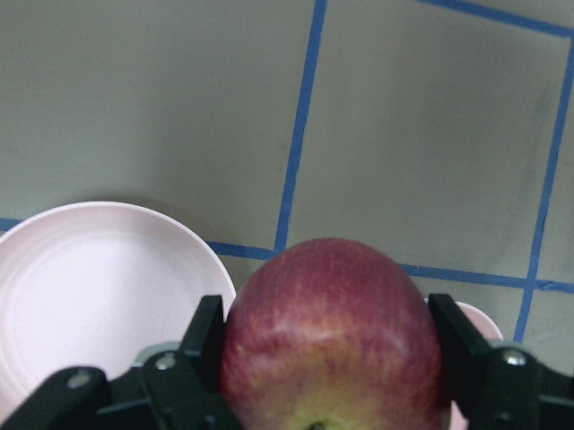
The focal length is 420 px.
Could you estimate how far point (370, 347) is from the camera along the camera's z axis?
4.51 inches

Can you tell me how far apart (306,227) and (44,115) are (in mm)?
219

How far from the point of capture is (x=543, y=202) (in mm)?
391

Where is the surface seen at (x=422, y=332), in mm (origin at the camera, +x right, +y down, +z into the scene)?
(38, 36, 125)

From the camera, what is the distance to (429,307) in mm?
143

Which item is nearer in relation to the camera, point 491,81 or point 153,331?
point 153,331

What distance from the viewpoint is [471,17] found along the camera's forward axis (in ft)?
1.19

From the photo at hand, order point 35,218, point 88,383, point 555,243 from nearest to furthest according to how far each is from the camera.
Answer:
point 88,383, point 35,218, point 555,243

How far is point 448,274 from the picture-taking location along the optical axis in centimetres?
38.1

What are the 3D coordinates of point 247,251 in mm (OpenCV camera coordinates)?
(-39, 32, 348)

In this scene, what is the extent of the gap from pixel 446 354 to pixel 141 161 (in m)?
0.27

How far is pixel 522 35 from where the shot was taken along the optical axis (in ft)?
1.22

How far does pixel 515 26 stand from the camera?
369mm

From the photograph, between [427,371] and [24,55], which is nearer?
[427,371]

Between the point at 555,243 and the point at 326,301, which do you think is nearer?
the point at 326,301

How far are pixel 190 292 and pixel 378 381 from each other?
0.25m

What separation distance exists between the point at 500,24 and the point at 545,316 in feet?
0.90

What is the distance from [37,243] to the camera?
0.30 metres

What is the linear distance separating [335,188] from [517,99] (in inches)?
7.32

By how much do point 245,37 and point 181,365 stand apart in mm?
288

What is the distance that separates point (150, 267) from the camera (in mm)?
331

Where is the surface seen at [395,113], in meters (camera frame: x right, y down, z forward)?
(0.086, -0.085, 0.358)

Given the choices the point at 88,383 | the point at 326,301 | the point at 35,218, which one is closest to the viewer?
the point at 88,383
